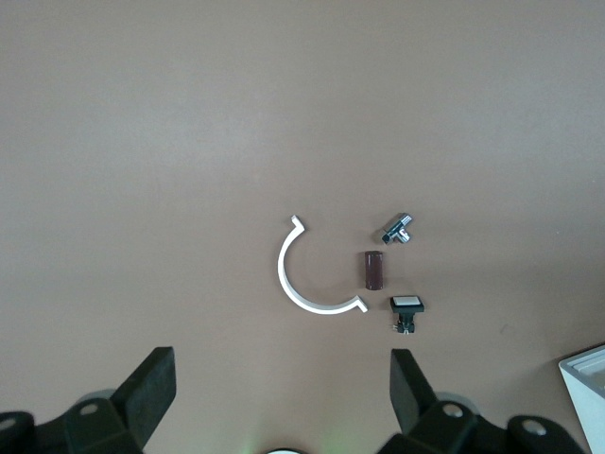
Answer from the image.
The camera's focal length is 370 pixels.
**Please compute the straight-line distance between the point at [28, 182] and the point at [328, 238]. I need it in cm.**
52.9 cm

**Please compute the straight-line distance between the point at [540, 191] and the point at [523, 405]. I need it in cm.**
38.3 cm

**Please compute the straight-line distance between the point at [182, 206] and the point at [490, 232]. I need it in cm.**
51.8 cm

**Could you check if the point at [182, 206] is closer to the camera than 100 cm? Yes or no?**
yes

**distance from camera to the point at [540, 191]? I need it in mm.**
591 mm

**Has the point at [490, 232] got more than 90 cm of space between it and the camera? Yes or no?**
no

